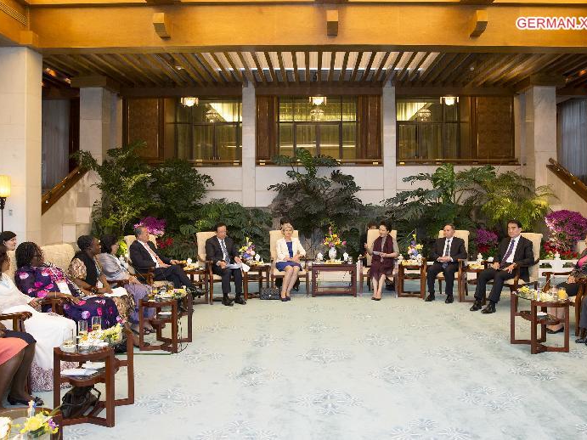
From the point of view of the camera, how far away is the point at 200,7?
31.0ft

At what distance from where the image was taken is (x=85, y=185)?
43.5ft

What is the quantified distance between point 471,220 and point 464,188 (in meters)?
0.74

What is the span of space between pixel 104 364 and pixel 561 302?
14.6 ft

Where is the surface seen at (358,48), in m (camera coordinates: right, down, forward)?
(1.06, -2.80, 9.57)

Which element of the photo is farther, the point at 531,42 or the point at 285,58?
the point at 285,58

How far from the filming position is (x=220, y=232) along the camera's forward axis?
9.81 meters

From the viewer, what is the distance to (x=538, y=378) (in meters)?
5.04

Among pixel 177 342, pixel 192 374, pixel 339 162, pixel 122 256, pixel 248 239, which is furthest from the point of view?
pixel 339 162

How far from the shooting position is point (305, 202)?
13145 mm

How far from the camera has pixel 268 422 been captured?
4.11 meters

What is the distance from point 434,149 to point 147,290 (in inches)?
375

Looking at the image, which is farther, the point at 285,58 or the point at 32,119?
the point at 285,58

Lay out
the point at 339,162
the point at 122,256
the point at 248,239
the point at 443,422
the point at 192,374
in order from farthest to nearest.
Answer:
the point at 339,162, the point at 248,239, the point at 122,256, the point at 192,374, the point at 443,422

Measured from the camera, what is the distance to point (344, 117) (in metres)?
14.9

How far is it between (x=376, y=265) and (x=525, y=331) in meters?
3.44

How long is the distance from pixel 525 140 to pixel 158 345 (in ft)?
36.3

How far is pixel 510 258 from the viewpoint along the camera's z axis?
863cm

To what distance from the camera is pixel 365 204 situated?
46.4ft

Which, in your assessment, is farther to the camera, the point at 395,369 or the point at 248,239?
the point at 248,239

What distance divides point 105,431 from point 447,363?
3177 millimetres

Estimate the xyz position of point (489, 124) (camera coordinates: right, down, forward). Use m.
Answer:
(4.97, -2.42, 14.64)

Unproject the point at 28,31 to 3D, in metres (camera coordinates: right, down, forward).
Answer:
(-4.18, -2.97, 9.53)
